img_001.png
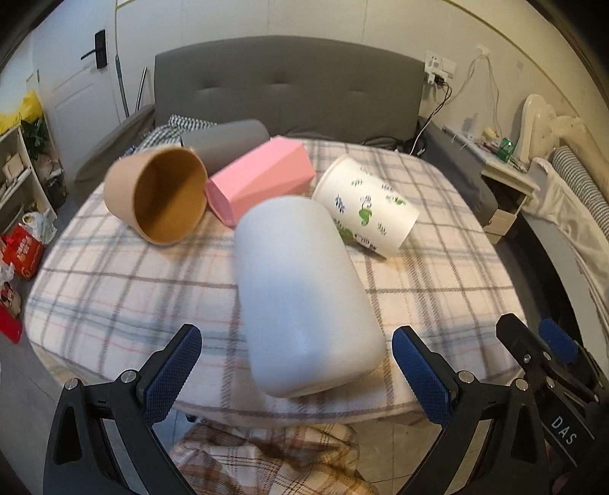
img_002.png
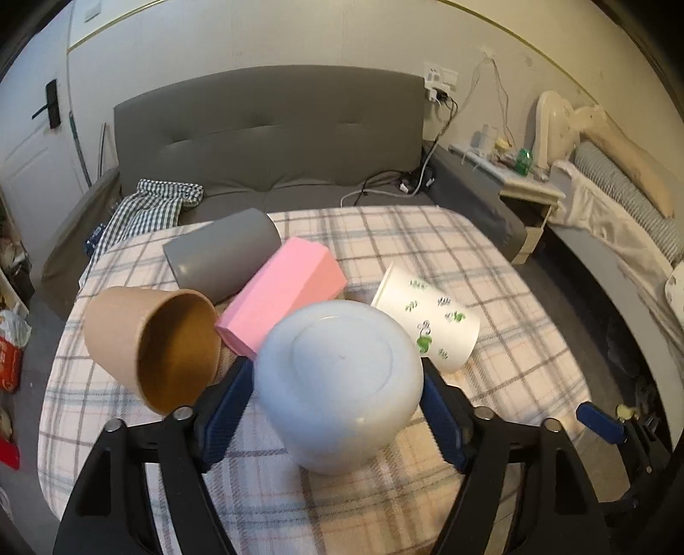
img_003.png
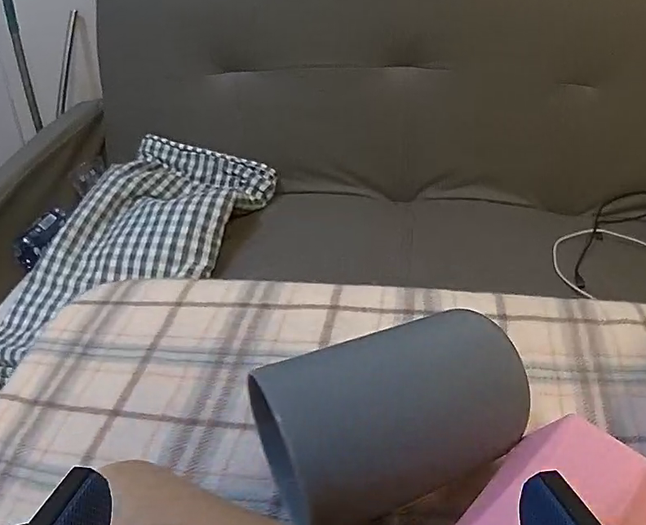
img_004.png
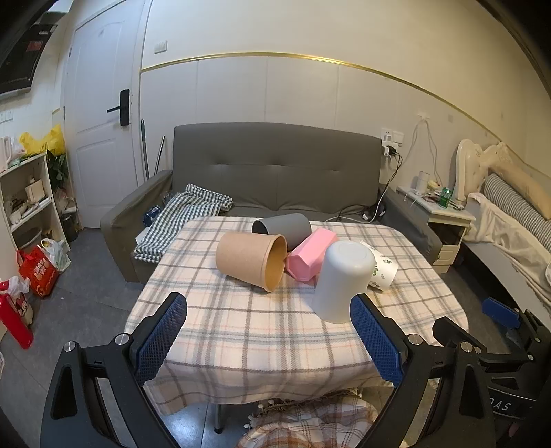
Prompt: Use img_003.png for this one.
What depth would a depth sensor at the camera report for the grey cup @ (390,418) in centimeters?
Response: 16.3 cm

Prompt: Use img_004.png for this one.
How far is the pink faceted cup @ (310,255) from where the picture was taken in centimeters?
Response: 33.2 cm

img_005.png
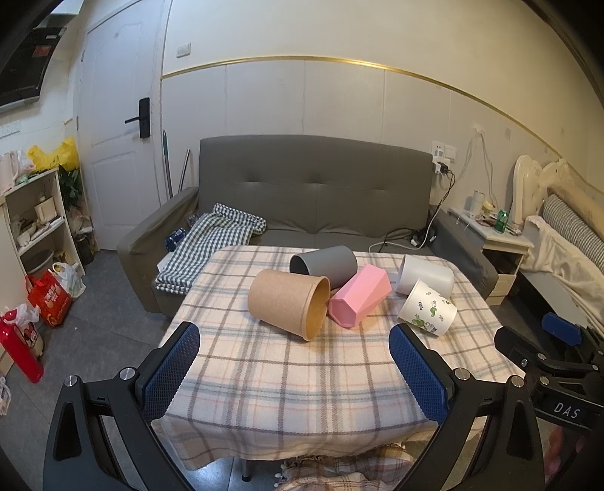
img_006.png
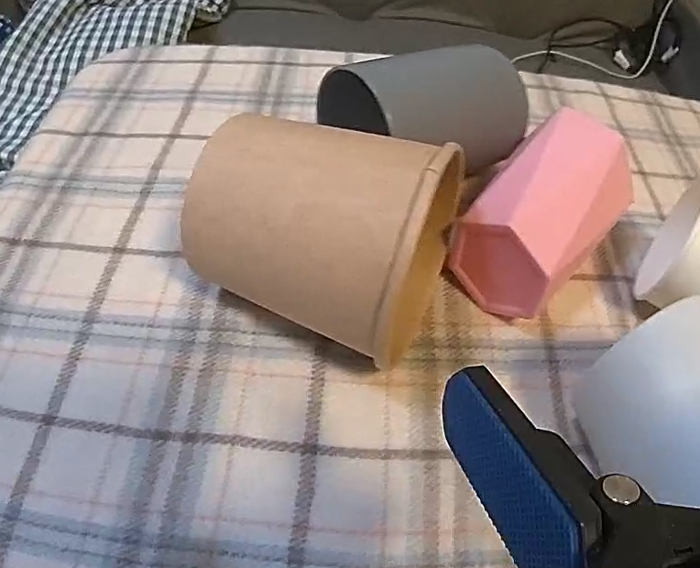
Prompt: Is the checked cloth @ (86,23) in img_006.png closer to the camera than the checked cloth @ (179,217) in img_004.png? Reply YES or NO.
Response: YES

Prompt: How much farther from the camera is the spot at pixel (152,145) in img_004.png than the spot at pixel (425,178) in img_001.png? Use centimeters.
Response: 77.3 cm

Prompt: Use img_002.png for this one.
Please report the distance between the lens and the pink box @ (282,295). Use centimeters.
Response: 18.0 cm

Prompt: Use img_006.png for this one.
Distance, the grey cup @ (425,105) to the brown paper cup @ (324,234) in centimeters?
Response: 10.5 cm

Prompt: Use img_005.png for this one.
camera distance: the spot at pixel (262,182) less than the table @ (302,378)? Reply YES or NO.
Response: NO

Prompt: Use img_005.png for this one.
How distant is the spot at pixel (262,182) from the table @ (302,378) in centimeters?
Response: 93.9 cm

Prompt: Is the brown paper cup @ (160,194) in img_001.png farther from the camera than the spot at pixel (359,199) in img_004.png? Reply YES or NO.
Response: NO

